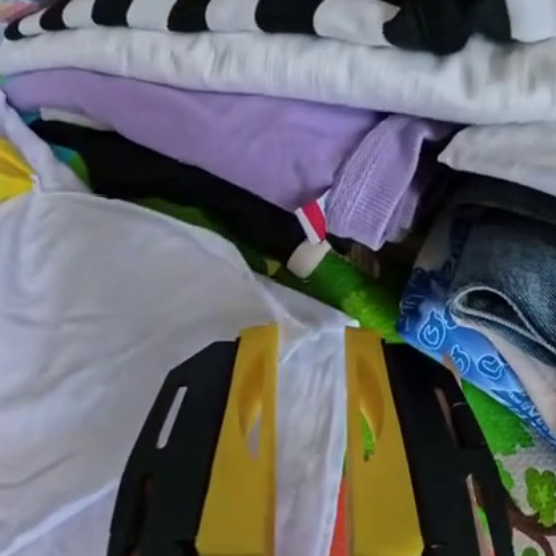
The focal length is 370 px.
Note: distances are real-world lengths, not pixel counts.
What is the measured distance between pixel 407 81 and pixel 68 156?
0.224 metres

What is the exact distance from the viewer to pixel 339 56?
13.1 cm

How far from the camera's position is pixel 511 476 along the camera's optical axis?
0.149 meters

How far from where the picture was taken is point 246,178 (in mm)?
162

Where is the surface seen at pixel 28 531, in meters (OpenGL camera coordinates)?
(-0.106, -0.098, -0.111)

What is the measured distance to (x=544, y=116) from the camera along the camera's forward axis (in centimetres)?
10.6

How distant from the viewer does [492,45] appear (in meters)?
0.109

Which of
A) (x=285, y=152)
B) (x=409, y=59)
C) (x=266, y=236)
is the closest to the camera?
(x=409, y=59)

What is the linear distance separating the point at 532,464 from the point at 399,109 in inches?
7.42

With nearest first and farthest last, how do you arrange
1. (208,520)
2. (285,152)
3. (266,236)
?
1. (208,520)
2. (285,152)
3. (266,236)

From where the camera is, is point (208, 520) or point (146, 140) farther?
point (146, 140)

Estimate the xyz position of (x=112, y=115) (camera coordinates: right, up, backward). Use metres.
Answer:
(-0.090, 0.090, -0.186)

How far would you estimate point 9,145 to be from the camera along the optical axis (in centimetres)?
21.2

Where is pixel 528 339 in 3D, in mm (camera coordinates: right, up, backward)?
(94, -21, -119)

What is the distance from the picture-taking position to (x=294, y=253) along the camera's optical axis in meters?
0.189

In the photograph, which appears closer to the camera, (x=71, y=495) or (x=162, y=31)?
(x=71, y=495)

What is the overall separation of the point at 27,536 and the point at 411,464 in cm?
15.4

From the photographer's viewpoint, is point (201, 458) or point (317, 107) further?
point (317, 107)

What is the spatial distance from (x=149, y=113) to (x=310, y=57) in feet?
0.285

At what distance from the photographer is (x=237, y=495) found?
63 millimetres

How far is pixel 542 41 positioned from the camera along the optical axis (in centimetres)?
9.9

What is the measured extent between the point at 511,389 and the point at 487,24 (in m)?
0.154

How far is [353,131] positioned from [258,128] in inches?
1.57
